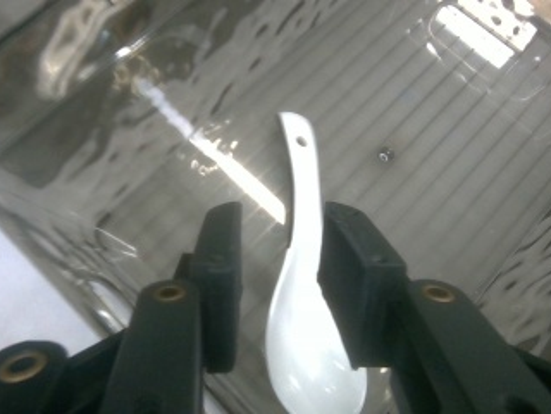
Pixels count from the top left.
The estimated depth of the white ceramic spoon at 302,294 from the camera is 15.7 cm.
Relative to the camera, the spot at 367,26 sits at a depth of 20.7 cm.
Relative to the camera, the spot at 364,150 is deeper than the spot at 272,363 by 4.4 cm.
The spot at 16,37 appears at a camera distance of 10.8 cm.
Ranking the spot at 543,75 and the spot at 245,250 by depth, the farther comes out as the spot at 543,75.
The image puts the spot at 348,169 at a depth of 18.6 cm.
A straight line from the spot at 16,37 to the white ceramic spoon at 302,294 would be 13.5 cm long.
